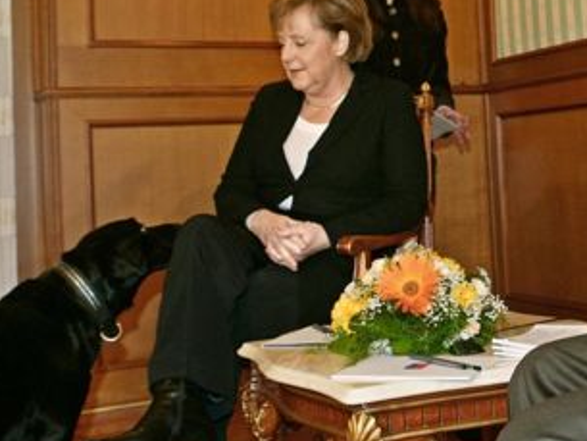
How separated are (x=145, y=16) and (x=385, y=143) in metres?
1.74

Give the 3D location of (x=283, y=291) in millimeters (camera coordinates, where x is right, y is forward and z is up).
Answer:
(-23, 2593, -188)

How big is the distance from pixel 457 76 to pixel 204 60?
1220 mm

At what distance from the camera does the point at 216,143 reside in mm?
4277

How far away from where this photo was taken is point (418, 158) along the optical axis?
2835 mm

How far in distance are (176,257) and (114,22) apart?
2.01 meters

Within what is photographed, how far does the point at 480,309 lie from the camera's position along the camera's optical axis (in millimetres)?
2001

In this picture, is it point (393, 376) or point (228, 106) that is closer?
point (393, 376)

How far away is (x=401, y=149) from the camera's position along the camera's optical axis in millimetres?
2818

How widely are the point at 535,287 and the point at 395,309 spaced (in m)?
2.57

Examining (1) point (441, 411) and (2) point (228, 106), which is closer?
(1) point (441, 411)

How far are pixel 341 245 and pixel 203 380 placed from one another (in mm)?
519

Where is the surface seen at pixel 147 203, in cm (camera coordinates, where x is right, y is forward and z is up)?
(-61, 418, 7)

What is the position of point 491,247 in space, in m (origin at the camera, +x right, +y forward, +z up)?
(0.96, 4.66, -0.13)

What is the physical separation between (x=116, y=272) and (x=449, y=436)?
153 cm

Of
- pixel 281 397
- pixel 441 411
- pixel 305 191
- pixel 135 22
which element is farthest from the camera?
pixel 135 22

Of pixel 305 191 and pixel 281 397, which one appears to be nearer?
pixel 281 397

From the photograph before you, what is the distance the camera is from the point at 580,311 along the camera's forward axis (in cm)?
410

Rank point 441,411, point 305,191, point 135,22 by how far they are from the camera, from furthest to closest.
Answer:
point 135,22 → point 305,191 → point 441,411

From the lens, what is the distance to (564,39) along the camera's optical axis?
416 centimetres

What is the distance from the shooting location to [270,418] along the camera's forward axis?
87.2 inches

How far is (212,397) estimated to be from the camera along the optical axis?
233 centimetres

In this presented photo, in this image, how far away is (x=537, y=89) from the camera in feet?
14.1
